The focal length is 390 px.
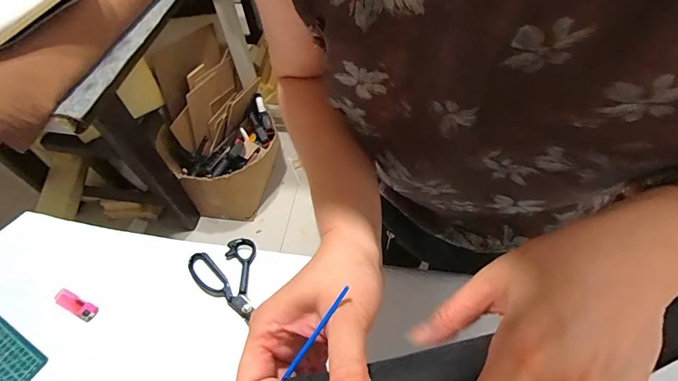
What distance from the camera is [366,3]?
0.213 m

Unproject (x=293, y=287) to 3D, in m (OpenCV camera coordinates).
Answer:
(-0.028, 0.061, 0.243)

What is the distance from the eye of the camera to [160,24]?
1.073m

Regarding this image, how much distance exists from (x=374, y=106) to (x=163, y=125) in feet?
4.050

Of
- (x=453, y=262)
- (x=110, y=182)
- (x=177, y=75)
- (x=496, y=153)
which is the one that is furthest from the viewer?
(x=110, y=182)

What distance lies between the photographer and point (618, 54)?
18.3cm

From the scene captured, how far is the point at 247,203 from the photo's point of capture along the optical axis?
1527mm

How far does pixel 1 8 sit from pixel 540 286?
142.3 centimetres

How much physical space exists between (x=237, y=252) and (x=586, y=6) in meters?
0.577

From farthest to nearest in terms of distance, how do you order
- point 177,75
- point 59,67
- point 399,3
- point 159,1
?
point 177,75, point 159,1, point 59,67, point 399,3

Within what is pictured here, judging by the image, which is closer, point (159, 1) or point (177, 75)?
point (159, 1)

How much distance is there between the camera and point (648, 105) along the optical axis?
196mm

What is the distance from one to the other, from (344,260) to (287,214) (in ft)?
4.226

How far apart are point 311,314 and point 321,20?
0.181m

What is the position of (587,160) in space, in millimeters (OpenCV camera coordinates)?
(151, -18, 236)

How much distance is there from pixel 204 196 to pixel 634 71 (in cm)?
144.4

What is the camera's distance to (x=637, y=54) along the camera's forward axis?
180mm

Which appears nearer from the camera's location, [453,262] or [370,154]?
[370,154]

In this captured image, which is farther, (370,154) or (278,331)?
(370,154)

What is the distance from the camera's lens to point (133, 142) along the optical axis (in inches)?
50.30

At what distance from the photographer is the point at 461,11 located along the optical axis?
187 millimetres

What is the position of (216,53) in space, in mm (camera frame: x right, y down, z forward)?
(-461, -515, 1458)

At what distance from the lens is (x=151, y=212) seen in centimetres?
152.6
